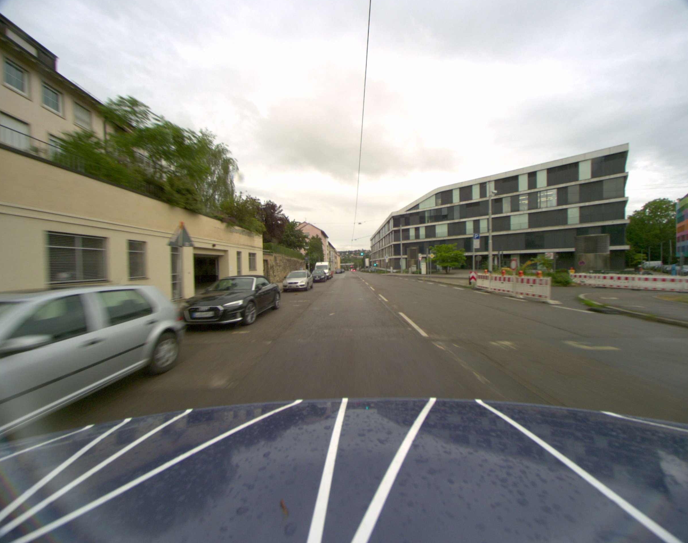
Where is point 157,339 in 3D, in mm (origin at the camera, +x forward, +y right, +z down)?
(3921, -2786, 1021)

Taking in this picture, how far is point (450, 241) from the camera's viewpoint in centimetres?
5561

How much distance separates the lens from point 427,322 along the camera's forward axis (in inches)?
352

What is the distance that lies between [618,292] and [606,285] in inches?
35.0

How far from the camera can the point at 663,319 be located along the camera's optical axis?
27.6 ft

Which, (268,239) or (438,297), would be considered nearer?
(438,297)

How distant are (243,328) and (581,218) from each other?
54.7m

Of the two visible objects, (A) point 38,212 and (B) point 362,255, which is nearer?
(A) point 38,212

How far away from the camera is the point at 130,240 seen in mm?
9105

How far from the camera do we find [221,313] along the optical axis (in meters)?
6.74

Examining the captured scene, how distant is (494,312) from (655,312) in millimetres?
5471

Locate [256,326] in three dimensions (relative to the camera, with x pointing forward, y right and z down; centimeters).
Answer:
(779, -261, 163)

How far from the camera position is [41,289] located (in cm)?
649

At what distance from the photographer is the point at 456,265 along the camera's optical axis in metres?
47.7

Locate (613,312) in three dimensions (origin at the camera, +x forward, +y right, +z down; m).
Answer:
(9.73, 10.15, 1.56)

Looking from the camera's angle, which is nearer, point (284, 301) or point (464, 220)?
point (284, 301)

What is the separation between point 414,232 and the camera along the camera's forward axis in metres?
63.2

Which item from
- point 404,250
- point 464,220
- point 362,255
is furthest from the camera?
point 362,255

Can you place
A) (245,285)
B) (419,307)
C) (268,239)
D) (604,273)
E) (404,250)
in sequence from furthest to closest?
(404,250) → (604,273) → (268,239) → (419,307) → (245,285)

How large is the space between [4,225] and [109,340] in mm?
5586

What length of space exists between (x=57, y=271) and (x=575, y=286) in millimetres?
32555

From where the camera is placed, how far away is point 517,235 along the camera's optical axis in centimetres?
4600

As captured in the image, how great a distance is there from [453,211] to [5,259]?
60964 millimetres
